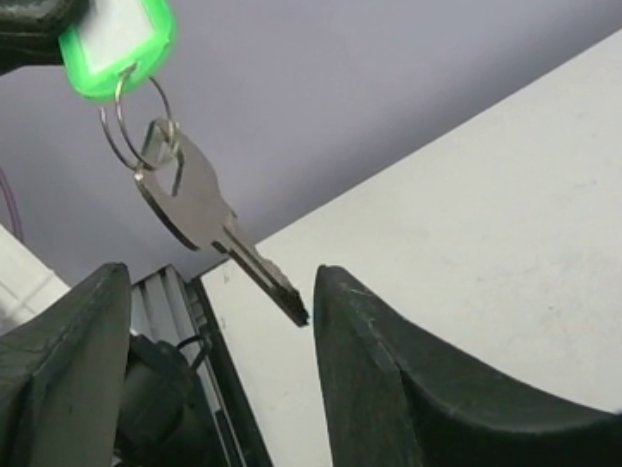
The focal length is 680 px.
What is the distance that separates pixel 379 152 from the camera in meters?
0.87

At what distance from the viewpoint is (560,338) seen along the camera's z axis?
57.6 centimetres

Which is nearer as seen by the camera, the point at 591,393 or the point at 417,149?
the point at 591,393

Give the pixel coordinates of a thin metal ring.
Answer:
[138,121]

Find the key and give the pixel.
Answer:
(204, 216)

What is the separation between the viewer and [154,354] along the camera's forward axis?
1.761 feet

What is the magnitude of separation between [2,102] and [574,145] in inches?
23.75

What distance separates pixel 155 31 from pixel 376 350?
62mm

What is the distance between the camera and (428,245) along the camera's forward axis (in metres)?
0.72

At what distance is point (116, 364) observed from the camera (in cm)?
13.0

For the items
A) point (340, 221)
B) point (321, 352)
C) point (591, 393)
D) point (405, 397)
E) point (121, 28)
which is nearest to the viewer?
point (405, 397)

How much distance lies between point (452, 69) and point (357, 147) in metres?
0.15

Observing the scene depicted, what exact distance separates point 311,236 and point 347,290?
0.67 meters

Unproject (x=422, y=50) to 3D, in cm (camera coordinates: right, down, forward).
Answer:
(13.3, -21.9, 82.1)

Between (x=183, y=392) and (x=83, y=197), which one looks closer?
(x=183, y=392)

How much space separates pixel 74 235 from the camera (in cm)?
78.4

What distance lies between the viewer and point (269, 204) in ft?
2.80

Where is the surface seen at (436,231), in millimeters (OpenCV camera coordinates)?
(129, -3, 725)

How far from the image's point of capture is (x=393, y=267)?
0.71 meters

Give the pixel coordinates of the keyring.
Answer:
[114,19]
